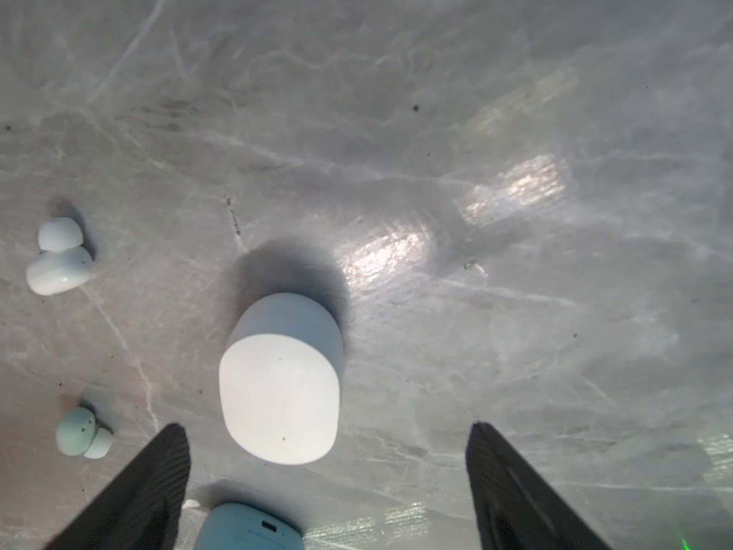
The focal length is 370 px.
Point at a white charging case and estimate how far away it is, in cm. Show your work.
Pixel: (282, 361)
Endpoints: (274, 462), (286, 293)
Apparent size = sqrt((286 - 274)**2 + (462 - 293)**2) = 169 px
Actual size ~ 5.7 cm
Depth = focal length * actual size / apparent size = 370 * 5.7 / 169 = 12.5 cm
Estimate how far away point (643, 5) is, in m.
0.086
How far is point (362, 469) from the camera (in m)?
0.173
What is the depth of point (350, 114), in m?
0.104
